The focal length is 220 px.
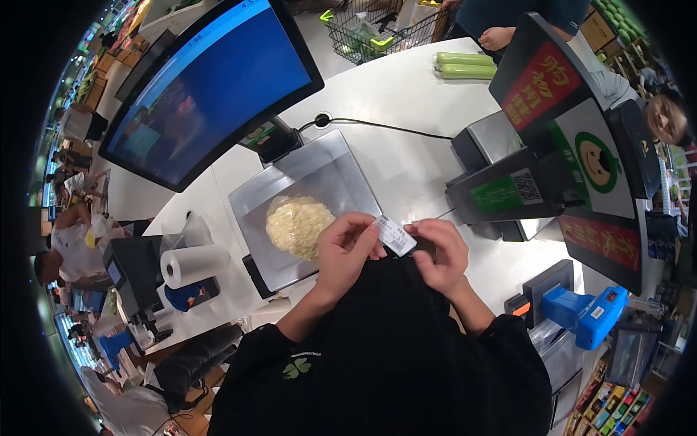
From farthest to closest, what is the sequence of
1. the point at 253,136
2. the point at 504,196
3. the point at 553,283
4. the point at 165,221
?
the point at 165,221, the point at 553,283, the point at 253,136, the point at 504,196

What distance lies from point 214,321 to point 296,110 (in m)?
0.873

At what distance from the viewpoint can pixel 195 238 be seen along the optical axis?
59.9 cm

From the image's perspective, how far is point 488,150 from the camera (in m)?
0.474

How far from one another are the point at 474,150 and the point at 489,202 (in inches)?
7.44

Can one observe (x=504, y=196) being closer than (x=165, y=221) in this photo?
Yes

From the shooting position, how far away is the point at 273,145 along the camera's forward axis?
561 millimetres

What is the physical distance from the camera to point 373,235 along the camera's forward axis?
0.275 m

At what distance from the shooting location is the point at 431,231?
27.4 centimetres

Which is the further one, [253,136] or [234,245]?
[234,245]

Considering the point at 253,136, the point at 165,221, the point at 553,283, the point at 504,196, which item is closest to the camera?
the point at 504,196

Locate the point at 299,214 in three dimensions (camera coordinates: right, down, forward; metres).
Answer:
(-0.137, -0.021, 0.444)

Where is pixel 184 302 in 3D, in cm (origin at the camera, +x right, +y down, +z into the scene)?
(-64.2, 27.5, 56.2)

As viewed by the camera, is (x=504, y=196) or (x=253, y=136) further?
(x=253, y=136)

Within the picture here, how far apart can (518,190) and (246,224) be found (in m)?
0.619

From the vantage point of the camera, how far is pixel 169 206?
63.4 cm

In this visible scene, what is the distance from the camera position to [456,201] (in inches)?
23.60

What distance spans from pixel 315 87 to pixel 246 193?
35.0 centimetres

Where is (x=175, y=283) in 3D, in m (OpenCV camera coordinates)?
(-0.521, 0.160, 0.430)

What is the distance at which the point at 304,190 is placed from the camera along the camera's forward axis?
1.739 ft

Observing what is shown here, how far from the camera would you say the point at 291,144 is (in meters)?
0.587

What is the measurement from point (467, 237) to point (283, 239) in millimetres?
515

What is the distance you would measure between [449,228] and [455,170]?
435mm
